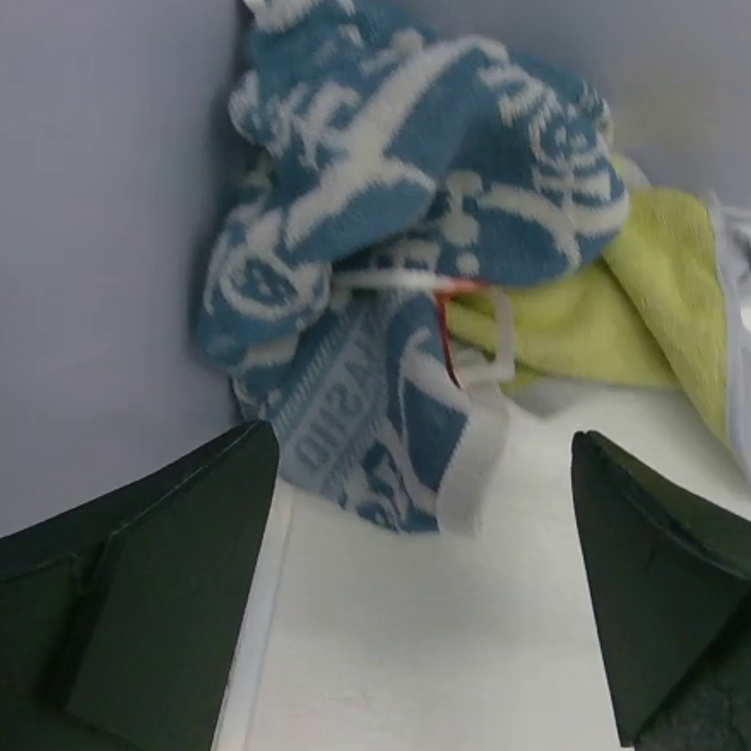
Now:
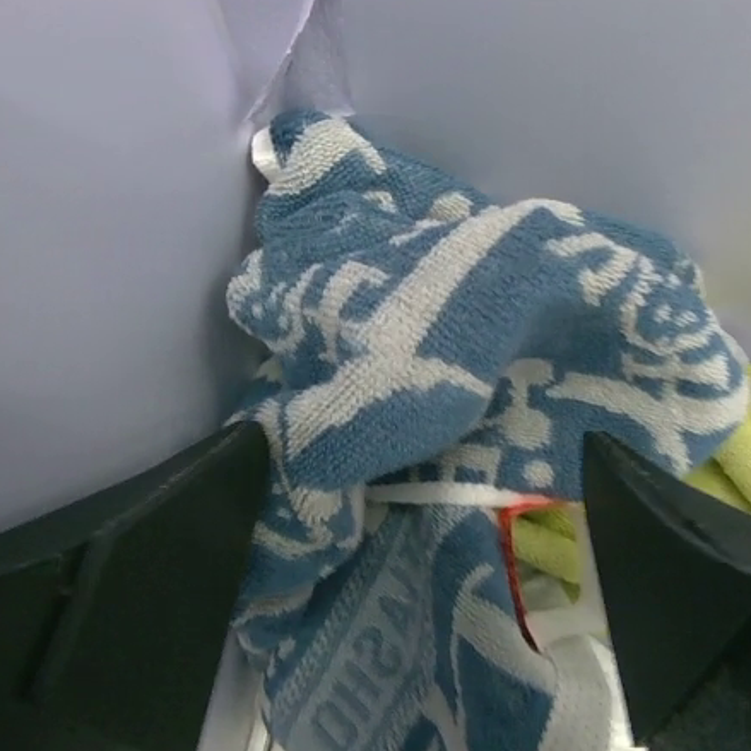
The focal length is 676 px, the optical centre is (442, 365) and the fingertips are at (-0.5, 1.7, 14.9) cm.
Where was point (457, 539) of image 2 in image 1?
[405, 313]
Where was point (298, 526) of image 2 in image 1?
[291, 290]
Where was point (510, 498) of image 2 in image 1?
[446, 283]
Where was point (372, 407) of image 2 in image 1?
[351, 194]
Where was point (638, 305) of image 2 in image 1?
[541, 127]
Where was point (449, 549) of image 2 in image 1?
[398, 320]
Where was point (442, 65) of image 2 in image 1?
out of view
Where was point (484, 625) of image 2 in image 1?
[422, 368]
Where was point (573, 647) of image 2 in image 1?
[486, 388]
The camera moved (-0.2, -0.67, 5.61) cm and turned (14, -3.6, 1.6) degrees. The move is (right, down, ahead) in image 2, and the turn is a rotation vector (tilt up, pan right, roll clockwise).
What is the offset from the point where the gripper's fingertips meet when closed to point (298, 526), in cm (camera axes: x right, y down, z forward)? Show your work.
Same point in image 1: (291, 290)
Lens distortion: small
With the camera's turn undone = (291, 290) rotated by (-14, 3.6, -1.6) degrees = (335, 460)
Disparity in y = 460 - 526 = -66 px
Pixels from centre = 460 - 365 = 95 px
Depth = (focal length · move down - pixels from centre · move ahead) / disparity = (676 · (-0.67) - 95 · 5.61) / (-66) = (-452.92 - 532.95) / (-66) = -985.87 / (-66) = 14.9 cm
Right of the camera = (x - centre x) · depth / focal length = (298 - 442) · 14.9 / 676 = -3.2 cm
Down from the camera = (y - centre y) · depth / focal length = (526 - 365) · 14.9 / 676 = 3.5 cm
From the fingertips = (right, down, depth) - fingertips = (-3.2, 3.5, 14.9) - (-0.5, 1.7, 14.9) = (-2.7, 1.8, 0.0) cm
Is that point where the fingertips would close? maybe
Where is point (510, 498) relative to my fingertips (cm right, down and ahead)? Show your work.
Same point in image 1: (446, 283)
Lens distortion: small
With the camera's turn undone = (446, 283) rotated by (-14, 3.6, -1.6) degrees = (489, 448)
Disparity in y = 448 - 498 = -50 px
Pixels from centre = 448 - 365 = 83 px
Depth = (focal length · move down - pixels from centre · move ahead) / disparity = (676 · (-0.67) - 83 · 5.61) / (-50) = (-452.92 - 465.63) / (-50) = -918.55 / (-50) = 18.4 cm
Right of the camera = (x - centre x) · depth / focal length = (510 - 442) · 18.4 / 676 = 1.9 cm
Down from the camera = (y - centre y) · depth / focal length = (498 - 365) · 18.4 / 676 = 3.6 cm
From the fingertips = (right, down, depth) - fingertips = (1.9, 3.6, 18.4) - (-0.5, 1.7, 14.9) = (2.4, 1.9, 3.5) cm
Is that point where the fingertips would close? no
